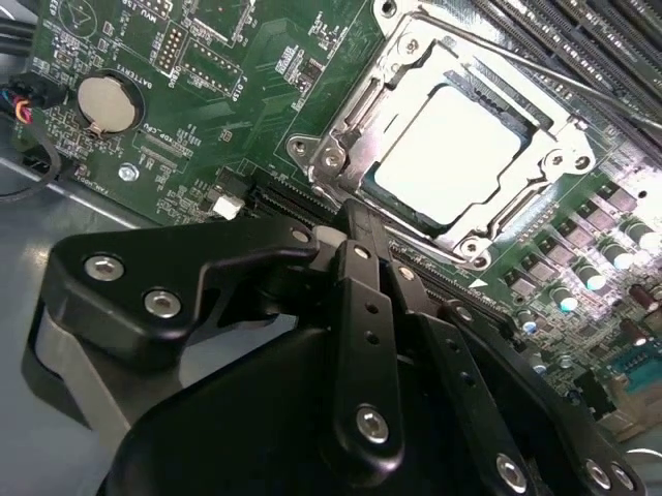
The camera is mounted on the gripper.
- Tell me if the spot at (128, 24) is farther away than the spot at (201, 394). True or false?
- true
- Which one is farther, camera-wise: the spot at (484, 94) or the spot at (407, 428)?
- the spot at (484, 94)
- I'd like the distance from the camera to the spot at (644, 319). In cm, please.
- 19.9 centimeters
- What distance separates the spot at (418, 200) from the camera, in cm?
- 16.1 centimeters
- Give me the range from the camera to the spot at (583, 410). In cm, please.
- 22.0 centimeters
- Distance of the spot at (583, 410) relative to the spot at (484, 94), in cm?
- 18.3 centimeters
